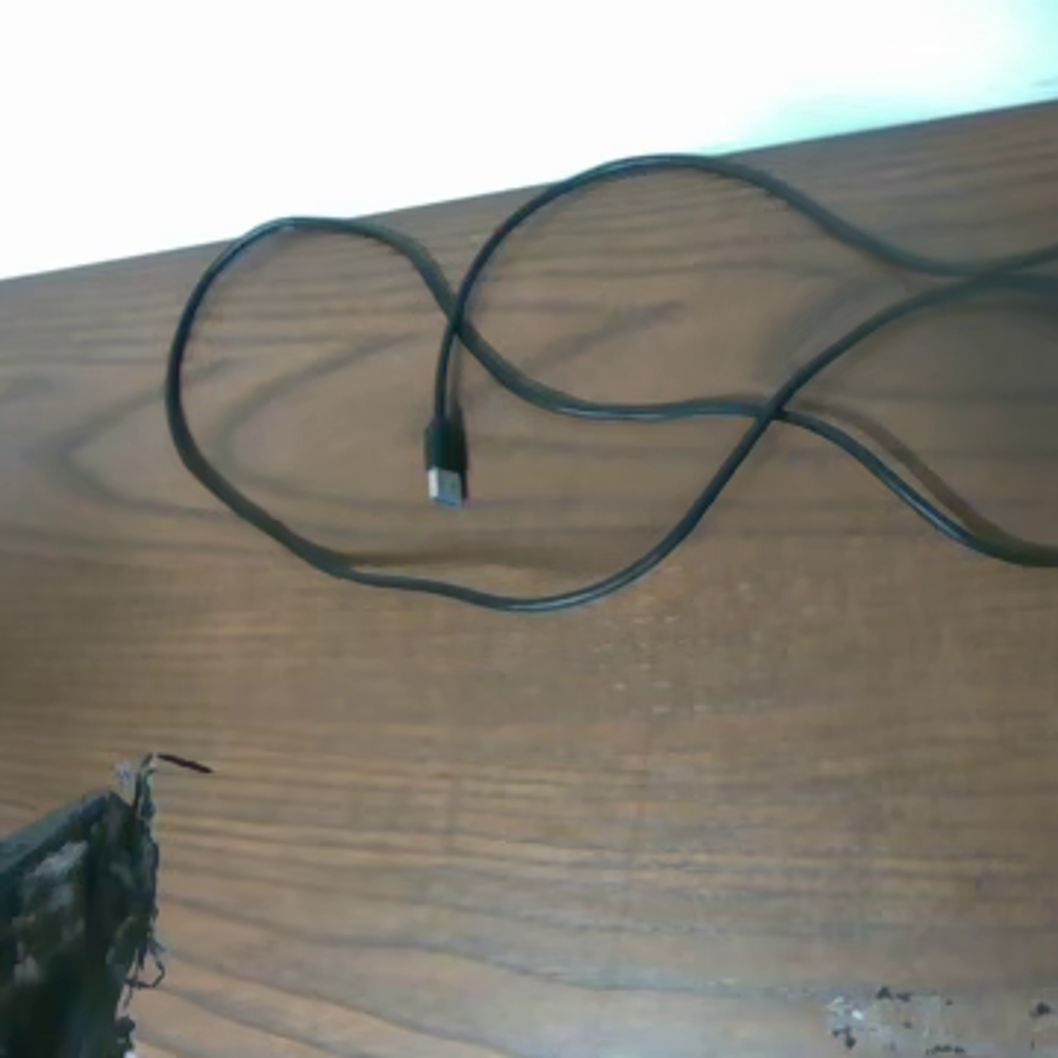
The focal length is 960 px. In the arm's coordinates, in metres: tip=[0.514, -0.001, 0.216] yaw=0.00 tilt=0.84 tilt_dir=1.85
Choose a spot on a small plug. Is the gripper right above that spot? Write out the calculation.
Small plug: at (445, 442)
Going straight down, the gripper lands at: (807, 884)
Offset right in the picture ≈ -0.124 m
Offset up in the picture ≈ 0.160 m
Picture right, in the arm's axes = (cos(yaw), sin(yaw)) = (cos(0.00), sin(0.00)) = (1.000, 0.000)
Picture up, in the arm's axes = (-sin(yaw), cos(yaw)) = (0.000, 1.000)
Move = offset right * picture right + offset up * picture up = -0.124 * (1.000, 0.000) + 0.160 * (0.000, 1.000) = (-0.124, 0.160) m
New position = tip + move = (0.514, -0.001) + (-0.124, 0.160) = (0.390, 0.159) m
Distance to move = sqrt((-0.124)^2 + 0.160^2) = 0.202 m
Lined up (within 0.02 m)? 0.202 >= 0.02, so no
